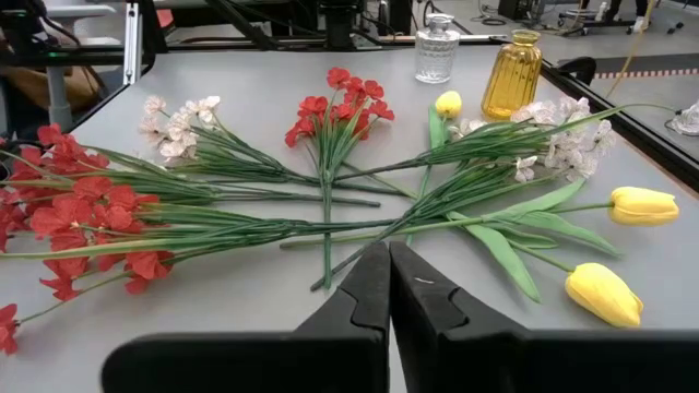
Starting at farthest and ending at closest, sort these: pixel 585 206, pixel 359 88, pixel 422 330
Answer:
1. pixel 359 88
2. pixel 585 206
3. pixel 422 330

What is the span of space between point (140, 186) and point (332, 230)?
0.518 ft

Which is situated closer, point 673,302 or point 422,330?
point 422,330

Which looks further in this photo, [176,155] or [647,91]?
[647,91]

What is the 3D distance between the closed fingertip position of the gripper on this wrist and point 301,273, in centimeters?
18.2

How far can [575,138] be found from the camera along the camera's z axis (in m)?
0.345

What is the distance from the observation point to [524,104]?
1.552ft

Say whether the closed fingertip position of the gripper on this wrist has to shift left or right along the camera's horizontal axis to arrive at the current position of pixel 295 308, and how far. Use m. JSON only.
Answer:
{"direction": "left", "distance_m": 0.053}

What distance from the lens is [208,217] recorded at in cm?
28.8

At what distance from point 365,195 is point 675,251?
27.2cm

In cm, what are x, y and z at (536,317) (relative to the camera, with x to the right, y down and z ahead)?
(12.9, 8.4, 24.9)

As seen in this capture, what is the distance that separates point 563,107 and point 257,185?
0.337 m

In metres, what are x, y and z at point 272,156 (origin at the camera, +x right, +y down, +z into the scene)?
(-0.095, -0.049, 0.415)

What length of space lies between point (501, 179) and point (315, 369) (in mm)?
359

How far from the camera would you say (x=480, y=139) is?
0.373 metres

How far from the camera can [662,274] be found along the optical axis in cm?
27.7

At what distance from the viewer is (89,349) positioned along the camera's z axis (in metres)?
0.229

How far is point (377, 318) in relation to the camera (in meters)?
0.062

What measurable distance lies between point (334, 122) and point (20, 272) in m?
0.309

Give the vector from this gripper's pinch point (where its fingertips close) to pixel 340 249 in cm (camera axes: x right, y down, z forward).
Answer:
(-2.2, 2.4, 19.0)

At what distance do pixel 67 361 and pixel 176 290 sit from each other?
0.073m

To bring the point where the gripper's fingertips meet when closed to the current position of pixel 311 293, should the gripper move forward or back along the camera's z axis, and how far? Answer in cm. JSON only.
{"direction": "forward", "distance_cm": 15.5}

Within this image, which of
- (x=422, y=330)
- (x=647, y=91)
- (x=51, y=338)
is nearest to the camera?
(x=422, y=330)

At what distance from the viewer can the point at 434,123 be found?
46.7 cm

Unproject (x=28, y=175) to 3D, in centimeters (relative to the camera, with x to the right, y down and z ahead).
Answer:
(-24.0, -1.7, 25.8)

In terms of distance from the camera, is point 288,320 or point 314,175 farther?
point 314,175

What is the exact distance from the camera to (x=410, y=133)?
45.7 cm
